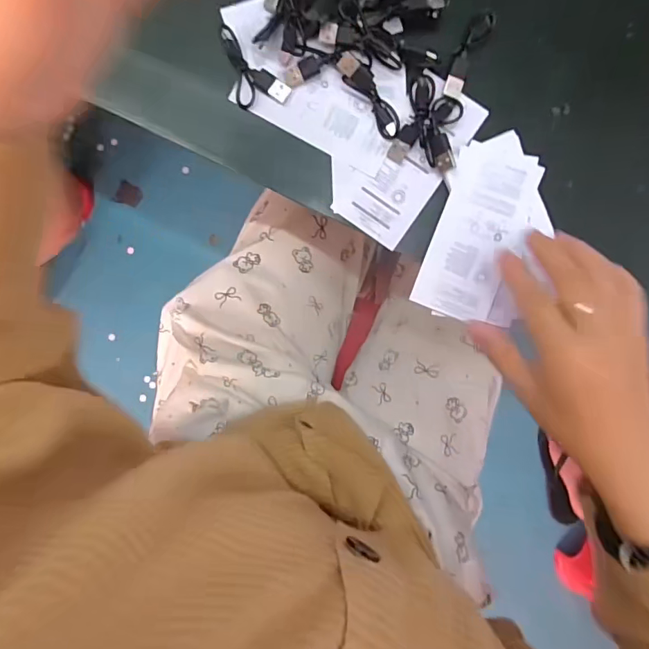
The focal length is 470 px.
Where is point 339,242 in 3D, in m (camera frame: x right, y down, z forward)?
(0.015, -0.086, 0.486)

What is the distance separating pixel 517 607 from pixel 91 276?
1045 mm

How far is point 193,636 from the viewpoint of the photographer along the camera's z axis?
192 millimetres

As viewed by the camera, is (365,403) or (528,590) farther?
(528,590)

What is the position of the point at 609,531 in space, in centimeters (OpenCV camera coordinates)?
(17.8, 12.9, 30.0)

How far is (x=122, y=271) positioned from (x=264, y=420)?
824 millimetres

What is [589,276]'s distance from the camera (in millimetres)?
274

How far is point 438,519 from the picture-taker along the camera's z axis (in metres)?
0.431

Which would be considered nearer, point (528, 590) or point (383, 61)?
point (383, 61)

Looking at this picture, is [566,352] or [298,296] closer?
[566,352]

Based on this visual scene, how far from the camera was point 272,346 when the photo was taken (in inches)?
18.41

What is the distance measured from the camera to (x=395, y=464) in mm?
433

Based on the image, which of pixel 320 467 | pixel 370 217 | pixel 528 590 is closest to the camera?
pixel 370 217

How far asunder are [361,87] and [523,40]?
0.123m

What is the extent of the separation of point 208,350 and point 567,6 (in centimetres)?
40.6

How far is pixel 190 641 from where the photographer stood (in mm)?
190

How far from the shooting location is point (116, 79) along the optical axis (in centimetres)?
32.8

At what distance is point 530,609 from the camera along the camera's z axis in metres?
0.724

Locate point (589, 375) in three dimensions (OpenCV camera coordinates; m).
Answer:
(0.145, 0.027, 0.260)

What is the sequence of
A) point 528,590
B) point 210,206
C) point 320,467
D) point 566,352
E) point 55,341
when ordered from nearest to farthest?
point 566,352 → point 55,341 → point 320,467 → point 528,590 → point 210,206

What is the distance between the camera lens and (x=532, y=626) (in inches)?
28.14

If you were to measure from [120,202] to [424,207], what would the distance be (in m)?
0.924

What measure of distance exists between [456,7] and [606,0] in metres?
0.103
